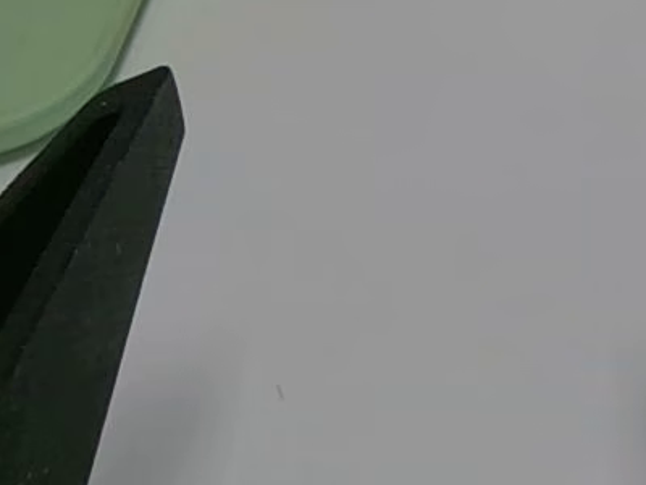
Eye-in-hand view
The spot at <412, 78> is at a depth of 27 cm.
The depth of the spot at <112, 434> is 21 cm.
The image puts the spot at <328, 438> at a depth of 20 cm.
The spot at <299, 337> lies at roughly 22 cm from the camera.
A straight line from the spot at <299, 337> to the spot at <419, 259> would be 3 cm long.
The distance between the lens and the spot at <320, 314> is 22 cm.
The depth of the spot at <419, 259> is 23 cm.
